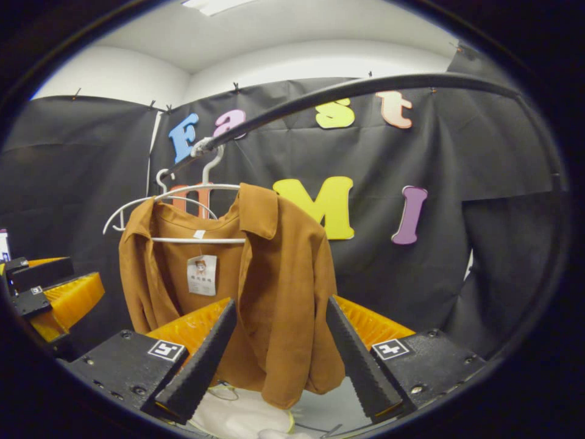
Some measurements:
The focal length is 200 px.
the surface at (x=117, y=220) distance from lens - 72.2 centimeters.
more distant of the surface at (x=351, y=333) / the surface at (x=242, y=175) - The surface at (x=242, y=175).
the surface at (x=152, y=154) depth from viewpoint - 97.5 centimeters.
